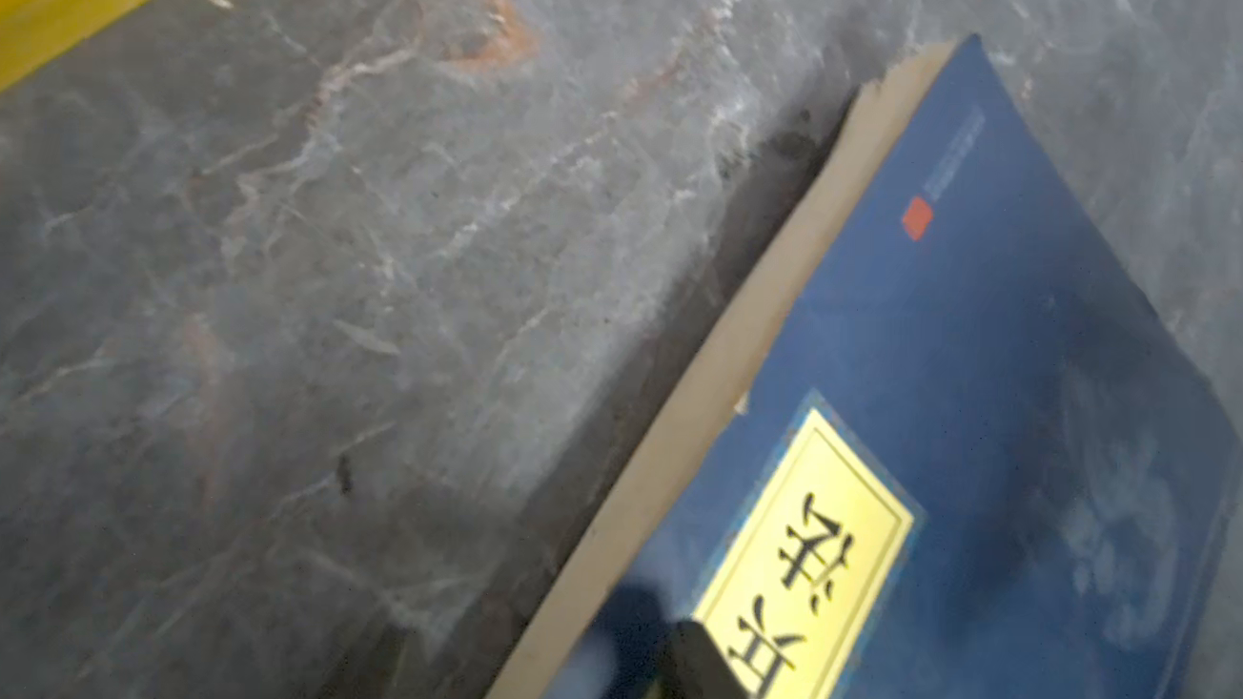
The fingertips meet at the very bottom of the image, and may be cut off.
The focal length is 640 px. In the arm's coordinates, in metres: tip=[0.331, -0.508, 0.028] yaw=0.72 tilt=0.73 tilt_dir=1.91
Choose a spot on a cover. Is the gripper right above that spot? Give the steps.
Cover: at (990, 381)
Going straight down, the gripper lands at: (526, 672)
Offset right in the picture: about 0.095 m
Offset up in the picture: about 0.042 m
Picture right, in the arm's axes = (cos(yaw), sin(yaw)) = (cos(0.72), sin(0.72)) = (0.752, 0.659)
Picture up, in the arm's axes = (-sin(yaw), cos(yaw)) = (-0.659, 0.752)
Move = offset right * picture right + offset up * picture up = 0.095 * (0.752, 0.659) + 0.042 * (-0.659, 0.752) = (0.044, 0.094) m
Goal = tip + move = (0.331, -0.508) + (0.044, 0.094) = (0.375, -0.414) m
Length of the move = sqrt(0.044^2 + 0.094^2) = 0.104 m
Lined up (within 0.02 m)? 0.104 >= 0.02, so no
